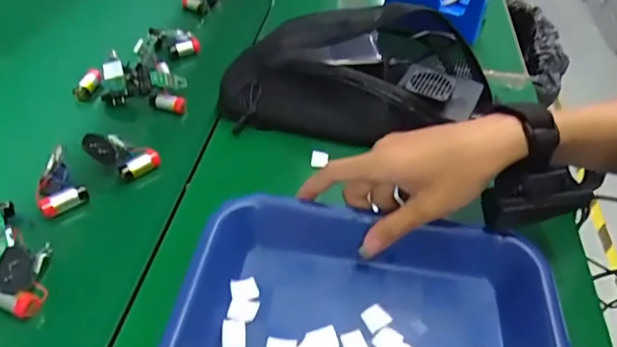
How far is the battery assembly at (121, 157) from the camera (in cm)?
42.5
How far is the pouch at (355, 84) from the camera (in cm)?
49.8
